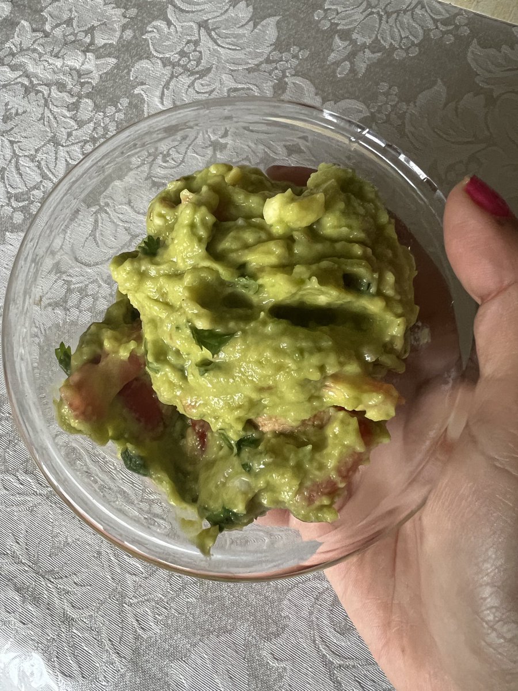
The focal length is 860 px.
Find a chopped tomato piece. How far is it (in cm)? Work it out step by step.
Location: (99, 384)
Endpoints: (69, 407), (137, 356)
Span in the image = sqrt((137 - 69)^2 + (407 - 356)^2) = 85 px
Real span: about 2.4 cm
Distance from the camera = focal length * real span / span in the image = 860 * 2.4 / 85 = 24.3 cm
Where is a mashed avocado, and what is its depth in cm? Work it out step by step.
Location: (251, 343)
Endpoints: (168, 493), (347, 169)
Span in the image = sqrt((347 - 168)^2 + (493 - 169)^2) = 370 px
Real span: about 10.0 cm
Distance from the camera = focal length * real span / span in the image = 860 * 10.0 / 370 = 23.2 cm
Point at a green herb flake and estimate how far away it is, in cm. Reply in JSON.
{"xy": [210, 338], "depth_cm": 22.2}
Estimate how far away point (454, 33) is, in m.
0.323
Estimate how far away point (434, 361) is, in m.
0.271
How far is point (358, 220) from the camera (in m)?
0.229
